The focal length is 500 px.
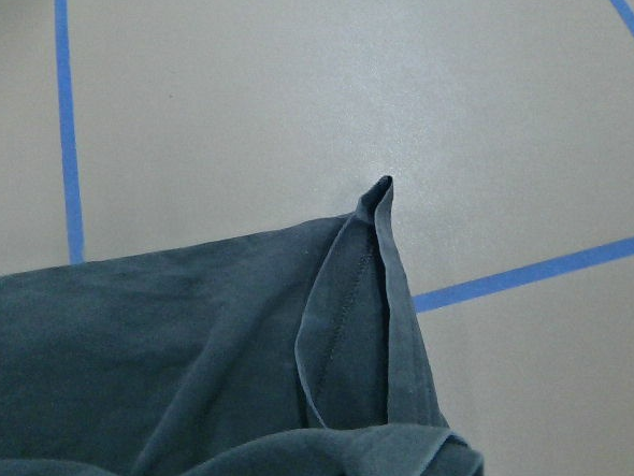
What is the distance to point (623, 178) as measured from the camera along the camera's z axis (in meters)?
0.301

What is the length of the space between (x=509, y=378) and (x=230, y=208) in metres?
0.188

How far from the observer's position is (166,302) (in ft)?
0.900

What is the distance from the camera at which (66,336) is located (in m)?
0.268

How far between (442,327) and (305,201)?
0.111 m

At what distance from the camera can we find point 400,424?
232 mm

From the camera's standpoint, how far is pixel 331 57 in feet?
1.154

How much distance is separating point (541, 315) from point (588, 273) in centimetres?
3.8

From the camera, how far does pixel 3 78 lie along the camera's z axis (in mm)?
364

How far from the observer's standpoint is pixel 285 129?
13.03 inches

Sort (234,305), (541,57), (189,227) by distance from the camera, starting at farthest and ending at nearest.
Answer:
(541,57), (189,227), (234,305)

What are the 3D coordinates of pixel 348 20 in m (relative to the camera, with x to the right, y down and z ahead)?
(0.023, -0.159, 0.364)

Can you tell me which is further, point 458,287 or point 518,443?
point 458,287

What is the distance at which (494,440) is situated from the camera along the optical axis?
251 millimetres

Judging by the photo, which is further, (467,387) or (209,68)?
(209,68)

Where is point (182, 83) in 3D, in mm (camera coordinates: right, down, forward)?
(-95, -110, 351)

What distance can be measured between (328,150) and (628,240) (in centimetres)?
18.5

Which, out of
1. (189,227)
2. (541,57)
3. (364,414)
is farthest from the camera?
(541,57)

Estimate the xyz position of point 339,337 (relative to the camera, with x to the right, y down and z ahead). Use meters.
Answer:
(0.011, 0.052, 0.258)

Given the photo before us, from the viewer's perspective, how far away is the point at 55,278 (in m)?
0.282

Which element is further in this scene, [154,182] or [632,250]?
[154,182]

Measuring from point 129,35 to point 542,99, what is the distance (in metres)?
0.299

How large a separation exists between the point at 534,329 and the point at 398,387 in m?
0.085
